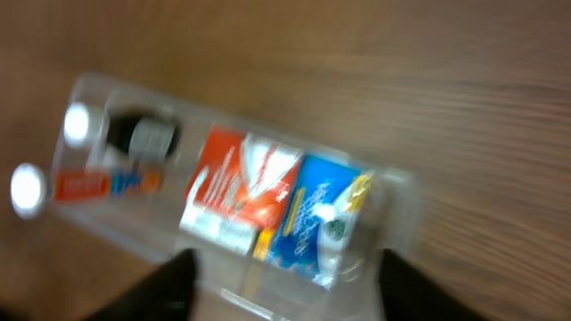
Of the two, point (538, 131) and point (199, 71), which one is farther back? Point (199, 71)
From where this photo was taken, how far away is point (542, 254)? 24.8 cm
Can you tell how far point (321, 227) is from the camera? 26.4 cm
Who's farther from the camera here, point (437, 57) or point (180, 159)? Point (180, 159)
